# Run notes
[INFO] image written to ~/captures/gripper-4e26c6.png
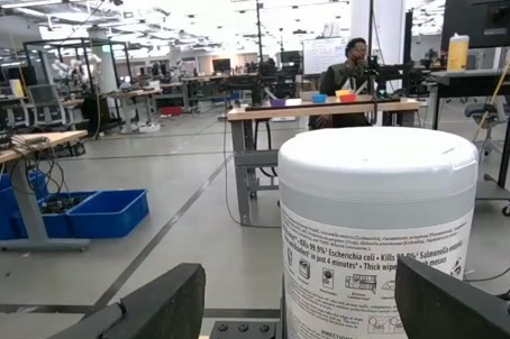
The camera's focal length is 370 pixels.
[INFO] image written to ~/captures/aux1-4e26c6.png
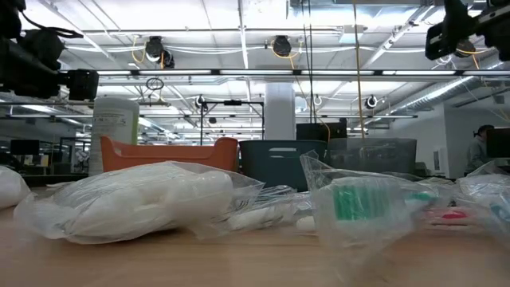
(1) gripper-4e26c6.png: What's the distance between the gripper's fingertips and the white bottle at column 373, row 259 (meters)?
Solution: 0.075
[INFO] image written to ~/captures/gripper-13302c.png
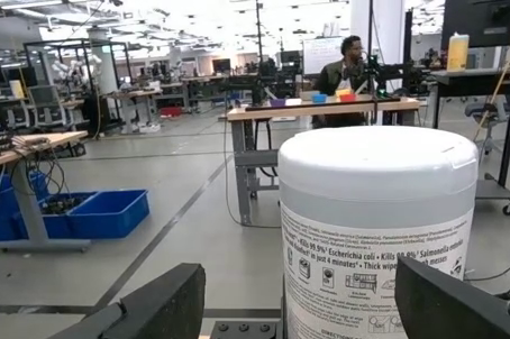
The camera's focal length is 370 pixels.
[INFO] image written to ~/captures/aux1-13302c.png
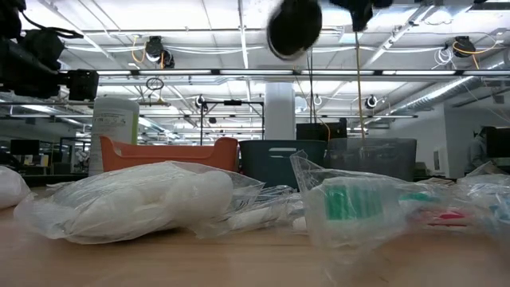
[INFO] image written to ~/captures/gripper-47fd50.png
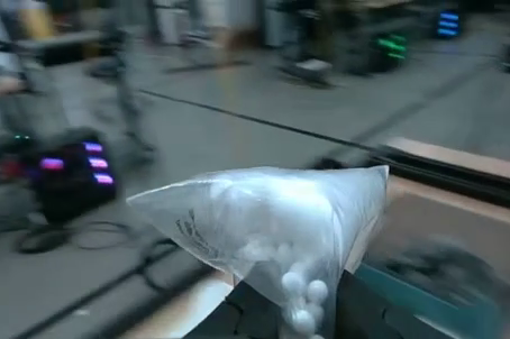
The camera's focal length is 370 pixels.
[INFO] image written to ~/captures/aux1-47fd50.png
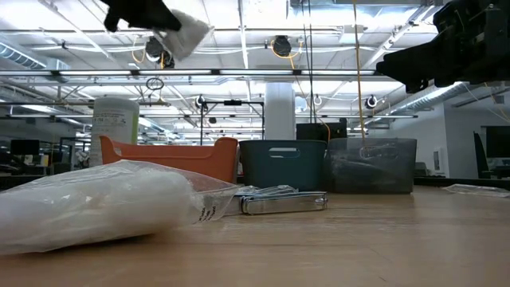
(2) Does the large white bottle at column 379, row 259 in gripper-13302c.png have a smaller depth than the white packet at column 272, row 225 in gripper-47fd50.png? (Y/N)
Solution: N
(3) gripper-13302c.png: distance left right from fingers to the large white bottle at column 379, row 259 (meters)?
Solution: right 0.044
